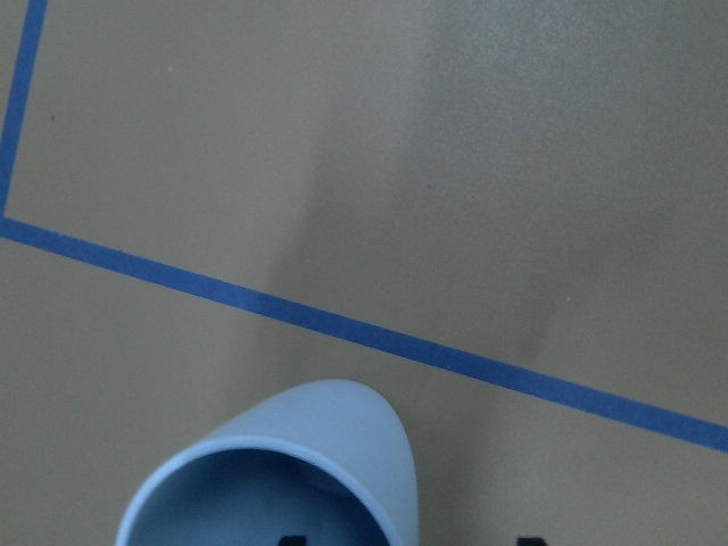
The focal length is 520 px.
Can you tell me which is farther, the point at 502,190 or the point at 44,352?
the point at 44,352

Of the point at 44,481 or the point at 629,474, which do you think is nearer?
the point at 629,474

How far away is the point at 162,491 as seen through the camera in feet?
0.52

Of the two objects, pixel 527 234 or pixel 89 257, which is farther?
pixel 89 257

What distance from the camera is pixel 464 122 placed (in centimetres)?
21.9

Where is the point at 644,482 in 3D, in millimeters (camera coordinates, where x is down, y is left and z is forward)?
(88, -116, 216)

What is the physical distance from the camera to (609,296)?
0.21 meters

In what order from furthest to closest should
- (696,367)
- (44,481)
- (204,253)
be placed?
1. (44,481)
2. (204,253)
3. (696,367)

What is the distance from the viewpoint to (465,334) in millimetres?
225

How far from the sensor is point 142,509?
0.15m

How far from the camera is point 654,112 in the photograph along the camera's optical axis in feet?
0.68

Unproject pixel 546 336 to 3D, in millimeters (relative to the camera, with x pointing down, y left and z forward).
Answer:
(27, -76, 219)

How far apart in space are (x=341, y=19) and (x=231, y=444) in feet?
0.58

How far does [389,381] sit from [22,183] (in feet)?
0.66

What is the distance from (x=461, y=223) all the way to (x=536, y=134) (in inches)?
1.84

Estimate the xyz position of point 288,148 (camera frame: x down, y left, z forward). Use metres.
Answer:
(-0.054, 0.034, 0.232)

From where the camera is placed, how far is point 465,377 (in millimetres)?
226

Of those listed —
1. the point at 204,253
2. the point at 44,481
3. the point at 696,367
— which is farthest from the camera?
the point at 44,481

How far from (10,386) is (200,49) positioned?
0.626ft

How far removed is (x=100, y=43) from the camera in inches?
9.57

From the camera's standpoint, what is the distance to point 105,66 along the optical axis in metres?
0.24

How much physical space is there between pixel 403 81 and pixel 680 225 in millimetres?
127

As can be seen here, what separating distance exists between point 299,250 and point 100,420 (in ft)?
0.43
